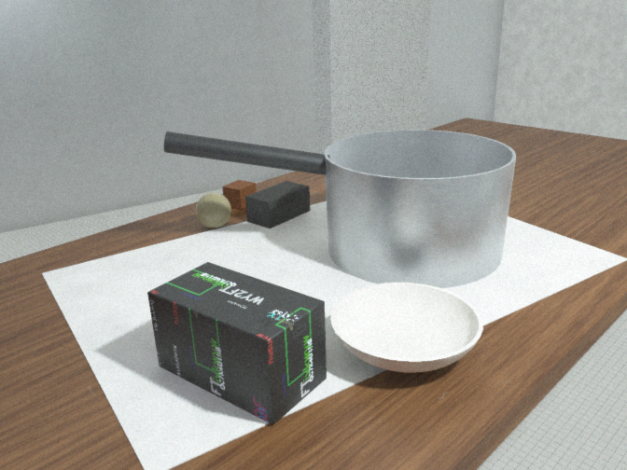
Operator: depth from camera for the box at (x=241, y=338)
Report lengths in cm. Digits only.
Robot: 39.2
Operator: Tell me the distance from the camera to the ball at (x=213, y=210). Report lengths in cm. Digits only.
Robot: 71.7
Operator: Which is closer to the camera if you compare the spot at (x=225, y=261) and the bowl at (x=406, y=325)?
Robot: bowl at (x=406, y=325)
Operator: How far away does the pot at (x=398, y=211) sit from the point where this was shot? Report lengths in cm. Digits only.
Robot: 54.9
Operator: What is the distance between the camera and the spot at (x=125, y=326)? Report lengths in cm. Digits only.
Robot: 52.9
